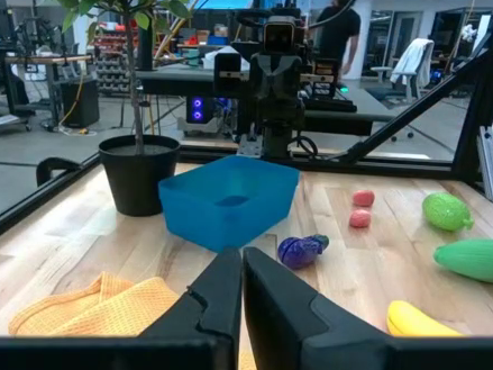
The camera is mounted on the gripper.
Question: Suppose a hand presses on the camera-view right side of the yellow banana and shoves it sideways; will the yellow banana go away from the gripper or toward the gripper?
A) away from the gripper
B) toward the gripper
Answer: B

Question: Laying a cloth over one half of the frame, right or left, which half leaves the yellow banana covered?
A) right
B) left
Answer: A

